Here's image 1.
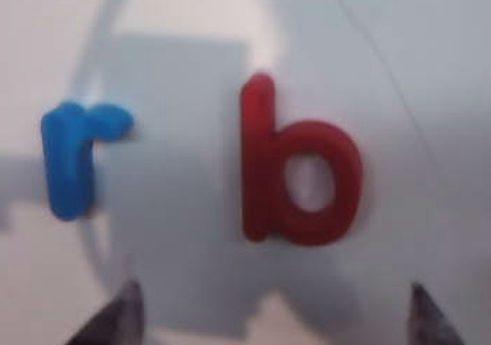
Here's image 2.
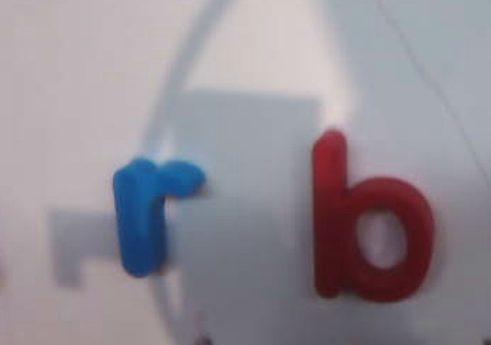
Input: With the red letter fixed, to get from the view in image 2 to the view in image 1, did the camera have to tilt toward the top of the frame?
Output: no
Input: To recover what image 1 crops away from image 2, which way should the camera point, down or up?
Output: up
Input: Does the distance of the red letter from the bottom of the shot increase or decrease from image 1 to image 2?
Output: decrease
